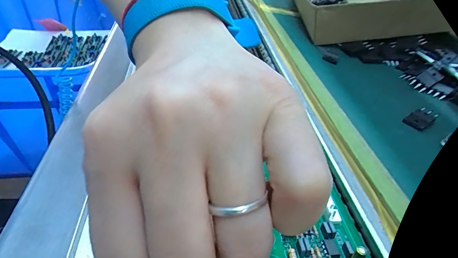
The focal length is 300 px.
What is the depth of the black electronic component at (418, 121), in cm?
23.9
